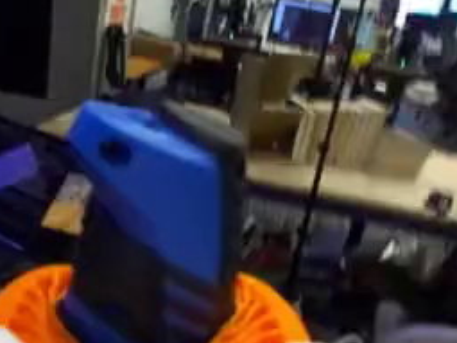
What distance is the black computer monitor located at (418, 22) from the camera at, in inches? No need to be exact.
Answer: 213
